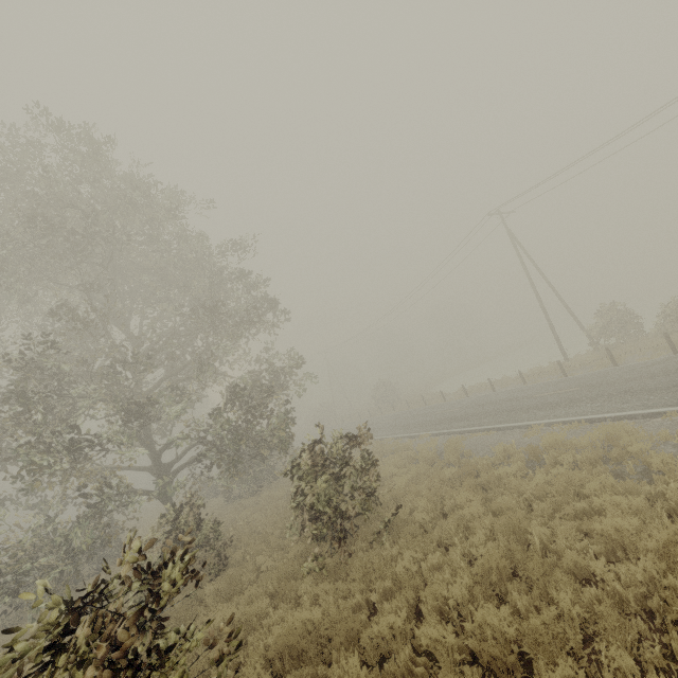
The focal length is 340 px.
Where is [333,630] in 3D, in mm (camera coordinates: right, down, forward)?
(-101, 5075, 5895)

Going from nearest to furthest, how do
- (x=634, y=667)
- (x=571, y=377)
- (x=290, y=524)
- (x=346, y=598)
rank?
(x=634, y=667) < (x=346, y=598) < (x=290, y=524) < (x=571, y=377)

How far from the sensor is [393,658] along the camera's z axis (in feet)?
16.3

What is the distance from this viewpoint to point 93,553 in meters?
12.4

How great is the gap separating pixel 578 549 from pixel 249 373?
14.9 m

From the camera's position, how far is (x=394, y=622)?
5.62m

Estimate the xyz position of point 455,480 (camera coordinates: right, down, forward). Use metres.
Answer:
(3.64, 4.44, 10.65)

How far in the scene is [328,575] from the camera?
24.6 feet

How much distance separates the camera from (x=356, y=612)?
6.48 m

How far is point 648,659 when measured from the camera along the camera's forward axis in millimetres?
3797

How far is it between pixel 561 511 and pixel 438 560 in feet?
8.54

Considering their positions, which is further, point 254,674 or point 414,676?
point 254,674

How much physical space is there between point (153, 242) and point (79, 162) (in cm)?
400

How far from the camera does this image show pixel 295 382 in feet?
61.3

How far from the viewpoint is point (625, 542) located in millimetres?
5082

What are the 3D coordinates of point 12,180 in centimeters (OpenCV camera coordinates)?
(-1308, -634, 1357)

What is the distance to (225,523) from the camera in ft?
53.0

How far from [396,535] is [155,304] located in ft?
50.0

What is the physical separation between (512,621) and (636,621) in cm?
149

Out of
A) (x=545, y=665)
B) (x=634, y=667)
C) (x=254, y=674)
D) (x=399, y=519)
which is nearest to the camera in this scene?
(x=634, y=667)

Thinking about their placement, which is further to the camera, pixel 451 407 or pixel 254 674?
pixel 451 407

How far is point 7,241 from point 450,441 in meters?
18.3

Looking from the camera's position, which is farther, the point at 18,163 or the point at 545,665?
the point at 18,163
